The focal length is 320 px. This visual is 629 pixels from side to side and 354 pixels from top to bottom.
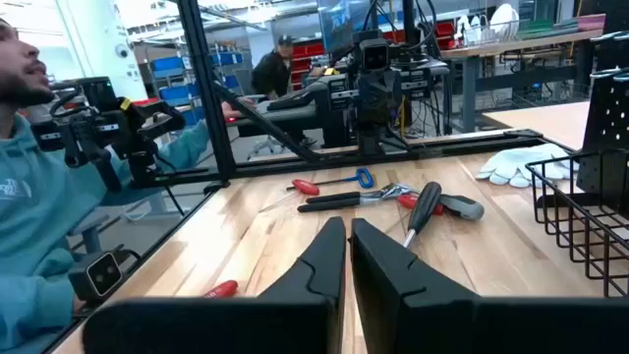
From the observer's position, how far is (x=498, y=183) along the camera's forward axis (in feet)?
1.824

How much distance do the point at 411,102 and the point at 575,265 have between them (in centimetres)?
38.7

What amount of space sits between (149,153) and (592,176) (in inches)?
35.06

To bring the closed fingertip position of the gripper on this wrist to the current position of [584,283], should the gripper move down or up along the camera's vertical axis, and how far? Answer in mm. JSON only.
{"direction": "down", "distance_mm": 87}

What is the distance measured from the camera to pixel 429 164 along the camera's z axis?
0.697m

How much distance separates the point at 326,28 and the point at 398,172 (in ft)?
3.213

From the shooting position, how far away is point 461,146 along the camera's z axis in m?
0.733

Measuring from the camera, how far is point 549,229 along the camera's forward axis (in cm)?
41.0

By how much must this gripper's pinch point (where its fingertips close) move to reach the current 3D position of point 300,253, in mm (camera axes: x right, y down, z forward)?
(-38, 86, 336)

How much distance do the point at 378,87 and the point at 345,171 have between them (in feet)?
0.761

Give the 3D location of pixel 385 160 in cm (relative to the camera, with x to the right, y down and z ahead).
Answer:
(15.6, -4.2, 75.0)

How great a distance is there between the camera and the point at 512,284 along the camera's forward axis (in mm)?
328

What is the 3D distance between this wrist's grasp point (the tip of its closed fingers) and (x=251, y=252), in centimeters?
38.1

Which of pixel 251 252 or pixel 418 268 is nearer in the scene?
pixel 418 268

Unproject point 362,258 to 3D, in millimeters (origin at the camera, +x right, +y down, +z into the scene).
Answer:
(11, 21, 84)

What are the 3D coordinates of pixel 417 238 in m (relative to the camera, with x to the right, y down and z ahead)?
(0.134, 0.082, 0.437)

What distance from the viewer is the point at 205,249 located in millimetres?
490

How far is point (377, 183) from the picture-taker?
2.100ft

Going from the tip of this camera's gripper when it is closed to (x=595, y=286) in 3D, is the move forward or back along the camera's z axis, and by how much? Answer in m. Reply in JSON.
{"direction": "forward", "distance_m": 0.200}

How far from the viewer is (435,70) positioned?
0.566 m

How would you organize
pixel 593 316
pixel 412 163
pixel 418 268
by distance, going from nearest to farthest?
pixel 593 316 → pixel 418 268 → pixel 412 163

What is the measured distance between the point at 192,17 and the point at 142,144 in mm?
328

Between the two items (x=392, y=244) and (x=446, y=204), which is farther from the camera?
(x=446, y=204)

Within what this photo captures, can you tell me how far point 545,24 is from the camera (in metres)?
2.496

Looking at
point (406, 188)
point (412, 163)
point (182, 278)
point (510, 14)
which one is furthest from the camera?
point (510, 14)

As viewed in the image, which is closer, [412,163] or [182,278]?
[182,278]

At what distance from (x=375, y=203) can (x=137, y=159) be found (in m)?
0.625
